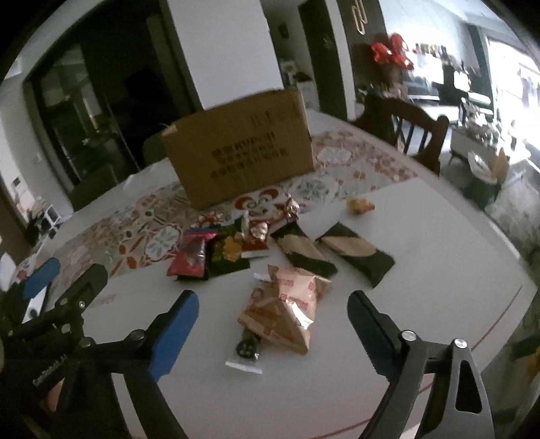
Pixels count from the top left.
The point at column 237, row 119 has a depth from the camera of 273 mm.
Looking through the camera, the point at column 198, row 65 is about 999 mm away.
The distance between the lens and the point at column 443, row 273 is 174 mm.
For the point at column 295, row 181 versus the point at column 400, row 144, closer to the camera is the point at column 295, row 181.
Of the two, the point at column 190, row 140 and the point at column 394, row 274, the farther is the point at column 190, row 140.
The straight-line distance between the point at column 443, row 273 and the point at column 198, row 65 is 1599 mm.
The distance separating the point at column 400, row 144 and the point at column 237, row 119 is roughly 625 mm.
